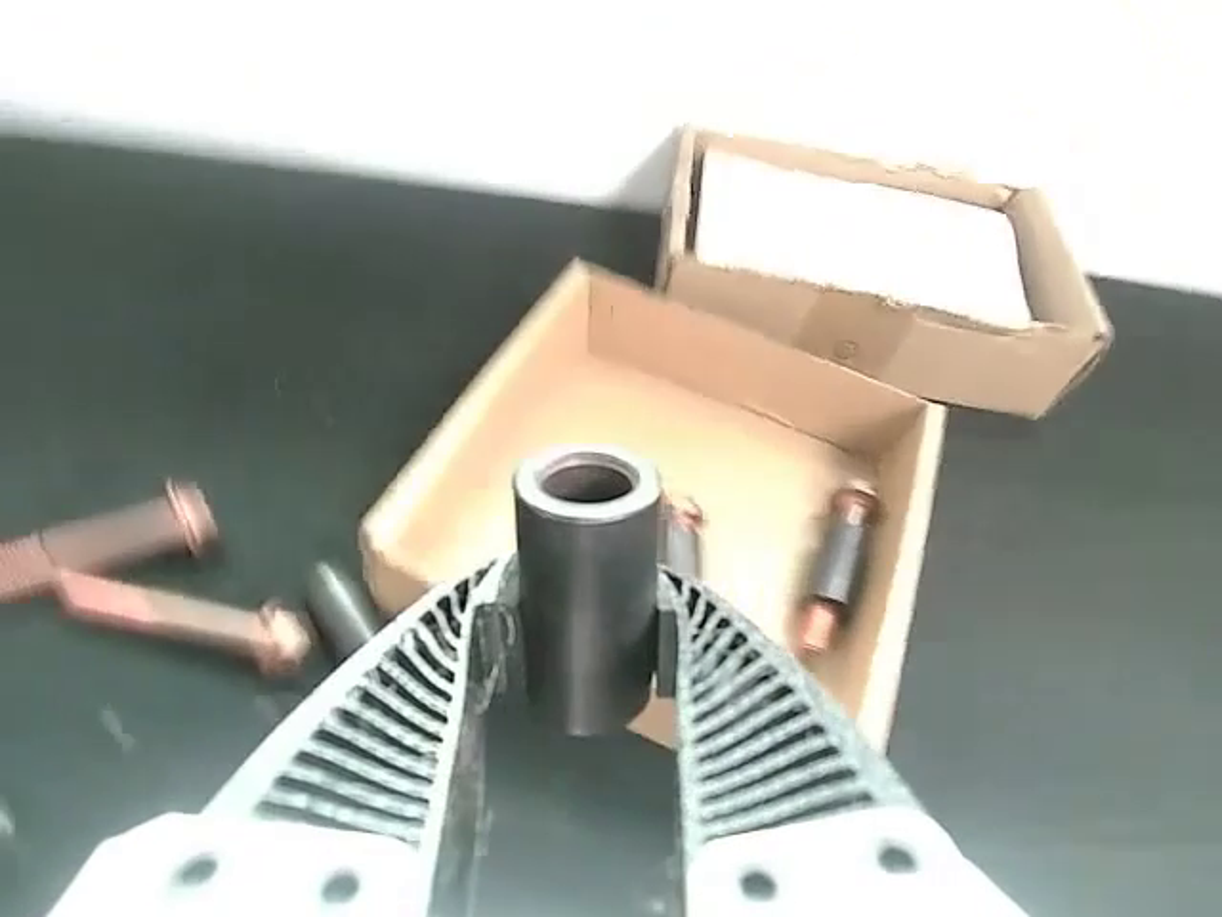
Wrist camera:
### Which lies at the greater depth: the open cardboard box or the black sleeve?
I'd go with the open cardboard box.

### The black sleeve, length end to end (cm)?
Best guess, 4.1 cm.

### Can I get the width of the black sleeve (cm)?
About 1.8 cm, judging by the image.

